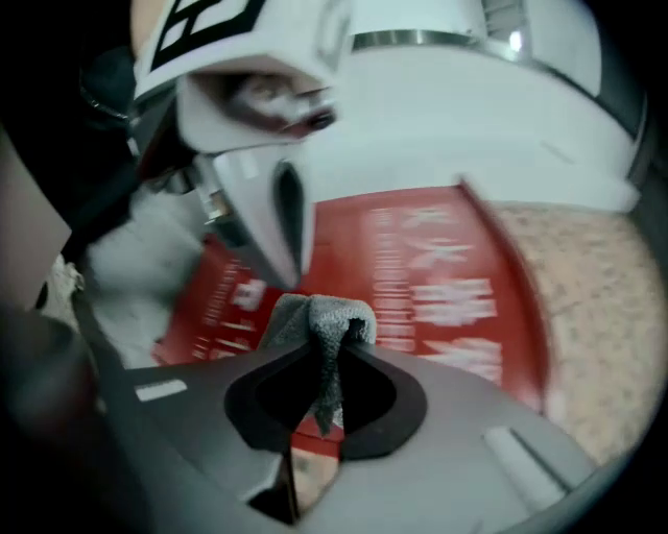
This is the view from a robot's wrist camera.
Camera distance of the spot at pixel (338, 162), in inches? 17.1 in
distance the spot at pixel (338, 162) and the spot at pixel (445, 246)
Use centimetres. 41.6 cm
